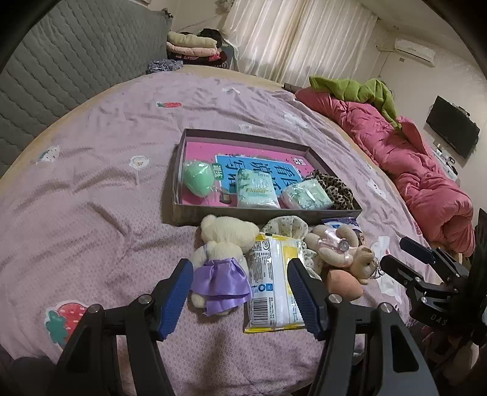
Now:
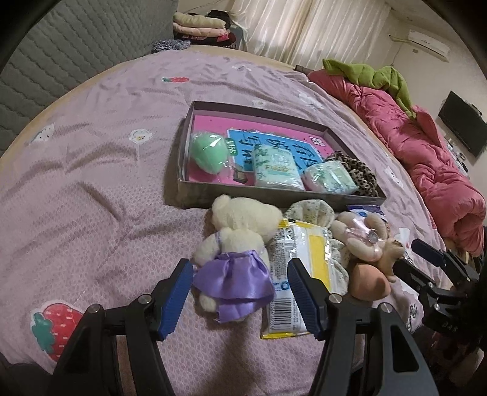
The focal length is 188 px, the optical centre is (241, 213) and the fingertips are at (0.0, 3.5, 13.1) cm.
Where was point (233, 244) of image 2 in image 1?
[218, 254]
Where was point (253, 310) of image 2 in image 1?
[234, 306]
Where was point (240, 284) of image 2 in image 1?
[222, 284]
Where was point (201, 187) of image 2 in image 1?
[192, 208]
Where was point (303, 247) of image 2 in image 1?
[278, 257]
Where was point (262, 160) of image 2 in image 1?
[243, 184]
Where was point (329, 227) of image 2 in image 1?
[304, 239]
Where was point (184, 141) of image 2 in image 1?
[178, 168]
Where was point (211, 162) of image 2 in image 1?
[200, 188]
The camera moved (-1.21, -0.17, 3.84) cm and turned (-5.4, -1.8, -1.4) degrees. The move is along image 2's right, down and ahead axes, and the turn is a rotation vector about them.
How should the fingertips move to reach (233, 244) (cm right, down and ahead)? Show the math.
In image 1: (218, 254)
Lens distortion: too large to triangulate
Depth by eye ≈ 13.9 cm
Right of the camera = (x - centre x) * depth / focal length = (233 - 241) * 13.9 / 188 = -0.6 cm
Down from the camera = (y - centre y) * depth / focal length = (244 - 213) * 13.9 / 188 = 2.3 cm
From the fingertips = (right, down, depth) - fingertips = (-0.6, 2.3, 13.9) - (0.0, 3.5, 13.1) = (-0.6, -1.2, 0.8) cm
Is that point where the fingertips would close? maybe
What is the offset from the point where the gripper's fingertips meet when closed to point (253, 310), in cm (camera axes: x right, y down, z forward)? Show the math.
In image 1: (234, 306)
Lens distortion: large, but it has little effect on this depth
Without the rotation = (234, 306) rotated by (5.4, 1.8, 1.4) degrees = (238, 285)
Parallax in y = 285 - 310 = -25 px
Pixels from centre = 285 - 213 = 72 px
Depth = (focal length * move down - pixels from centre * move ahead) / parallax = (188 * (-0.17) - 72 * 3.84) / (-25) = (-31.96 - 276.48) / (-25) = -308.44 / (-25) = 12.3 cm
Right of the camera ≈ 0.8 cm
Down from the camera ≈ 7.1 cm
From the fingertips = (right, down, depth) - fingertips = (0.8, 7.1, 12.3) - (0.0, 3.5, 13.1) = (0.8, 3.6, -0.8) cm
Is that point where the fingertips would close? no
